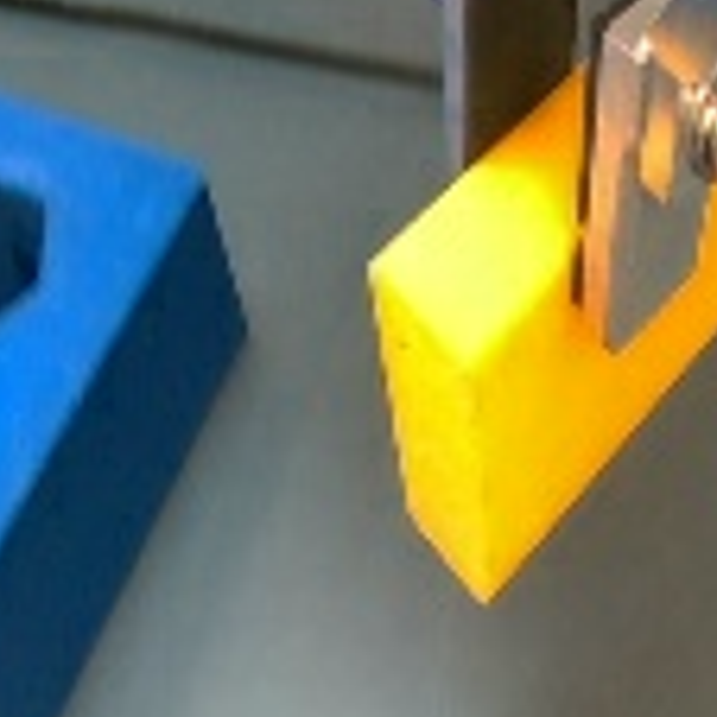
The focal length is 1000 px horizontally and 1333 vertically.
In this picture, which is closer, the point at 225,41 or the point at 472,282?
the point at 472,282

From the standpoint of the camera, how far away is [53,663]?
25.3 centimetres

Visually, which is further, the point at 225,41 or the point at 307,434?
the point at 225,41

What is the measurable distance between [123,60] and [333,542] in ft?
0.570

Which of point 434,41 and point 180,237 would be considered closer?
point 180,237

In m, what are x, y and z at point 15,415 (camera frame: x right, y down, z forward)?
(-0.078, 0.010, 0.241)

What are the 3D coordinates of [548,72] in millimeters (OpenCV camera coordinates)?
(29, -32, 149)

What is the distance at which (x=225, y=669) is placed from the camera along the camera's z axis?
259 mm

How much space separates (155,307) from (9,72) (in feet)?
0.505

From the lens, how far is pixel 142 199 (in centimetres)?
26.9

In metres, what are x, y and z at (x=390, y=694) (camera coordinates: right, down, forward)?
(0.008, 0.063, 0.249)

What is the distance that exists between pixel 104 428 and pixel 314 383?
0.066 meters

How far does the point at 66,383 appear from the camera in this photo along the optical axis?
244 mm

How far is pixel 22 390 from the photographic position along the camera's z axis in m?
0.245

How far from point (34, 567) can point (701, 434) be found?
0.570ft

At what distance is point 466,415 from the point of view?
14.2cm

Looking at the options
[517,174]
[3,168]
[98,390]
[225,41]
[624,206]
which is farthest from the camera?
[225,41]

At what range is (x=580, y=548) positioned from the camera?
0.259m

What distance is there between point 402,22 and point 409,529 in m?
0.141

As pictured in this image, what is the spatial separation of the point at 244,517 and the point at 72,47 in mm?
171

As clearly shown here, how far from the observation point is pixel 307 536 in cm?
27.4

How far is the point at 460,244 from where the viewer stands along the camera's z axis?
14.2cm

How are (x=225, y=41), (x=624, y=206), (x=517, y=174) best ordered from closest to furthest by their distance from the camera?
(x=624, y=206) → (x=517, y=174) → (x=225, y=41)
